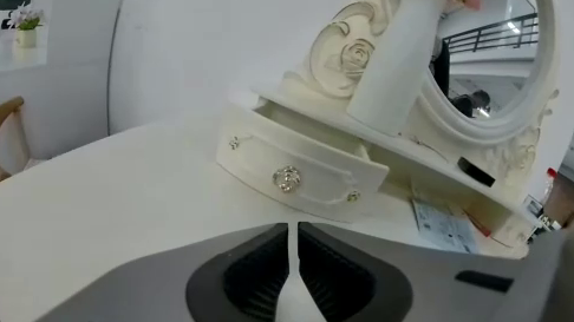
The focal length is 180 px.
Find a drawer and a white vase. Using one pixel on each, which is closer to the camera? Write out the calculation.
Drawer: pixel (301, 163), depth ≈ 15.8 cm
White vase: pixel (387, 89), depth ≈ 21.8 cm
Comparison: 15.8 < 21.8
Answer: drawer
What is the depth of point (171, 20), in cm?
35.1
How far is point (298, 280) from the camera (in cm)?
11.8
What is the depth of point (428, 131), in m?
0.30
